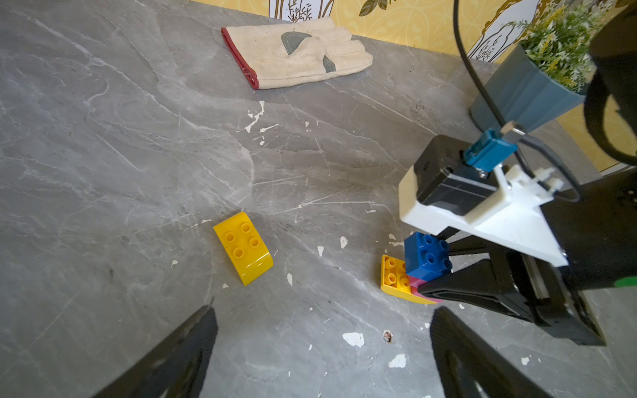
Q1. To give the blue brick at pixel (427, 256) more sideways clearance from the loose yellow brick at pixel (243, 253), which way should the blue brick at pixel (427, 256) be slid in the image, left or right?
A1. right

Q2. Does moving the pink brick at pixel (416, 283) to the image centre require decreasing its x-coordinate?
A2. yes

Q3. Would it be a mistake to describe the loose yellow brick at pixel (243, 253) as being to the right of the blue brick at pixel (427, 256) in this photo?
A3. yes

